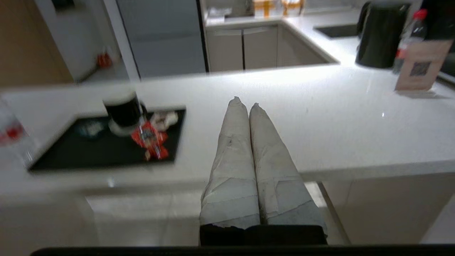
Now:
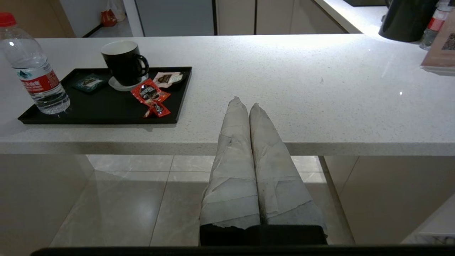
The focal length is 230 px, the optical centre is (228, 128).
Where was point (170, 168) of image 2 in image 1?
[169, 203]
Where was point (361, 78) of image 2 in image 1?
[342, 106]
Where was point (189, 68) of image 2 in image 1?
[184, 108]
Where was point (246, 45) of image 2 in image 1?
[235, 82]
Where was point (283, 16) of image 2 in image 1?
[269, 49]
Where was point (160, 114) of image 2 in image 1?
[159, 156]
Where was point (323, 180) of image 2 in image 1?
[323, 204]
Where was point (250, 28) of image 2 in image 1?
[239, 62]
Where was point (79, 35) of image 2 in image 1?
[76, 78]
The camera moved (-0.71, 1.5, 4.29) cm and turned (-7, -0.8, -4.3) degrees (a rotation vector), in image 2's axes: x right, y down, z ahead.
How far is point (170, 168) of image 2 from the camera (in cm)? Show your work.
In image 1: (169, 203)
Lens distortion: small
With the camera's turn undone = (169, 203) rotated by (7, 0.8, 4.3) degrees = (170, 168)
Disparity in x = 170 - 170 = 0 px, too small to triangulate
Depth by eye ~ 148.5 cm
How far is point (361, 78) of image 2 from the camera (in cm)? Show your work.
In image 1: (342, 106)
Lens distortion: small
With the camera's turn undone = (342, 106) rotated by (7, 0.8, 4.3) degrees = (350, 86)
Disparity in x = 350 - 361 = -11 px
Pixels from centre = 350 - 228 = 122 px
Depth = (focal length * move right - pixels from centre * move ahead) / disparity = (230 * (-0.71) - 122 * 4.29) / (-11) = (-163.3 - 523.38) / (-11) = -686.68 / (-11) = 62.4 cm
